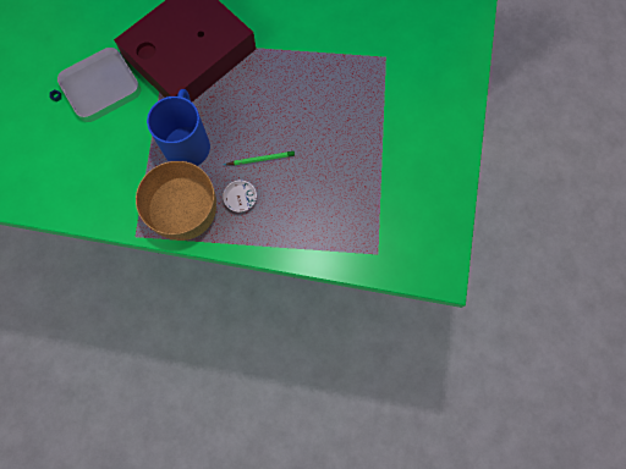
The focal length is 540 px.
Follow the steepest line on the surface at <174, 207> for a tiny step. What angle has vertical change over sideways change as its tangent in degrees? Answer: 0
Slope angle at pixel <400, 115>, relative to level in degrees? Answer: 0
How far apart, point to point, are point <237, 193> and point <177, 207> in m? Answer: 0.113
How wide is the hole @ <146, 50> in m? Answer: 0.037
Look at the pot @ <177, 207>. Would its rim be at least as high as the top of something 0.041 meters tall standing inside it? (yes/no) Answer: Yes
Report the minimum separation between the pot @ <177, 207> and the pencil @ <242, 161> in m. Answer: 0.047
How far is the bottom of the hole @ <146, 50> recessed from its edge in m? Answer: 0.012
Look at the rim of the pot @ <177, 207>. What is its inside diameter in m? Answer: 0.132
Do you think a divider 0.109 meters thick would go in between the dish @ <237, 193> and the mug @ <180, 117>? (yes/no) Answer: No
